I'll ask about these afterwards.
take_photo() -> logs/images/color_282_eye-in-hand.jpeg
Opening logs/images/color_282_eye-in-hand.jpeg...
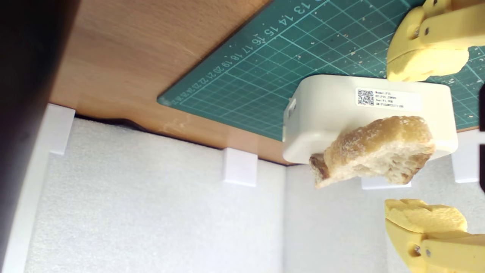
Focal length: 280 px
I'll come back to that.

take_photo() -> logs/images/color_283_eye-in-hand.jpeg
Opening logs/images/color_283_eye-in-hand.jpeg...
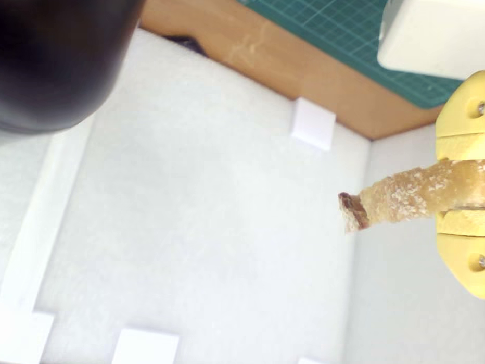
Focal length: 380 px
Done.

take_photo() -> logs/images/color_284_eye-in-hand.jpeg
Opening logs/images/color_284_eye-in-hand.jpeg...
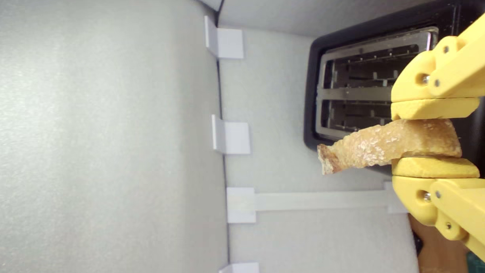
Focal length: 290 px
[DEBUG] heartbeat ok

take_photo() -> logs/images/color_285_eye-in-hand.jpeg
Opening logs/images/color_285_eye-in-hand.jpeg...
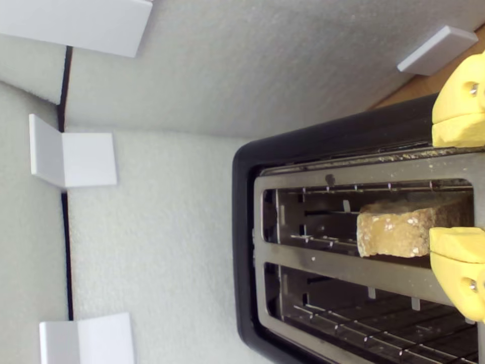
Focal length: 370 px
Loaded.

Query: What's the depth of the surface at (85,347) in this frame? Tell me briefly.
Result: Maybe 39.0 centimeters.
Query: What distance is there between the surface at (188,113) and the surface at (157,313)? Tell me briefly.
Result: Somewhere around 27.5 centimeters.
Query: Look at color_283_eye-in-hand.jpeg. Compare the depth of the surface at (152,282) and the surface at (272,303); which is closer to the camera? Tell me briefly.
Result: The surface at (152,282) sits closer.
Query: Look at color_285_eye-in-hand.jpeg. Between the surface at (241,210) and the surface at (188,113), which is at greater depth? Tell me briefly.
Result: I think the surface at (188,113).
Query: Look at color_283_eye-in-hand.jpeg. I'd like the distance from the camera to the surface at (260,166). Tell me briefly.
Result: Looks like 56.7 centimeters.
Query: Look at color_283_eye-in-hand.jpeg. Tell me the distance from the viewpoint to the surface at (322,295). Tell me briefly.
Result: Roughly 59.5 centimeters.
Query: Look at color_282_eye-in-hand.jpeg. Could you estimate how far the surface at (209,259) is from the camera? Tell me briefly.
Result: Maybe 48.8 centimeters.
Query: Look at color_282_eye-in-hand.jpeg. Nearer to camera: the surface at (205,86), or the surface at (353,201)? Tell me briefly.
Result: The surface at (205,86) is closer to the camera.
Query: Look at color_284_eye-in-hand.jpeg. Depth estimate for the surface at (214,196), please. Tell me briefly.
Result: 54.9 centimeters.
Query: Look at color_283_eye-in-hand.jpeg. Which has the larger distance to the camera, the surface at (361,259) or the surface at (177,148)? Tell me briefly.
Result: The surface at (361,259).
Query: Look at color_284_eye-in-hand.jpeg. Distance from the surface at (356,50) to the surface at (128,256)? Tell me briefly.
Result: Just about 47.2 centimeters.
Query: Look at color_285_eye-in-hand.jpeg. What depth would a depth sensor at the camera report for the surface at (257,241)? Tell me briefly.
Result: Somewhere near 39.3 centimeters.
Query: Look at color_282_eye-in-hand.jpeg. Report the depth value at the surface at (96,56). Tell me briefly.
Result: Somewhere near 27.2 centimeters.
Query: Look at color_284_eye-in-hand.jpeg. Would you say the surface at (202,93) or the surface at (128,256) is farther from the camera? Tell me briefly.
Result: My answer is the surface at (202,93).
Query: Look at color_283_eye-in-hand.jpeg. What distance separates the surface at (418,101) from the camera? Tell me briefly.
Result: Close to 56.5 centimeters.
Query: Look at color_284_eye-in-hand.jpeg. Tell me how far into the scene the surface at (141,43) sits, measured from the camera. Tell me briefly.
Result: The surface at (141,43) sits about 48.5 centimeters away.
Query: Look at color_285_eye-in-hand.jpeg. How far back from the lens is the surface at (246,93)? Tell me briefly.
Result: It's 51.6 centimeters away.
